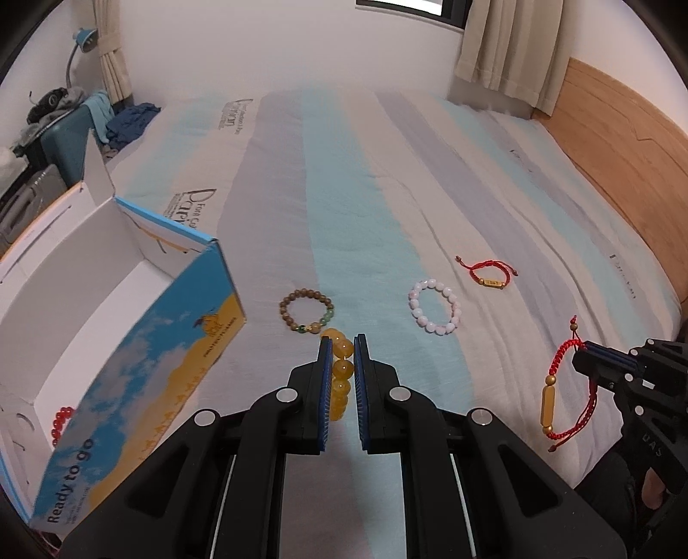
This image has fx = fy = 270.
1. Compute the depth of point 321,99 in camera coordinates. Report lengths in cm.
80.3
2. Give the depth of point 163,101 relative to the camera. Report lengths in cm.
73.6
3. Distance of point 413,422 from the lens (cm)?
6.6
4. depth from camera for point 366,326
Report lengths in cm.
29.1
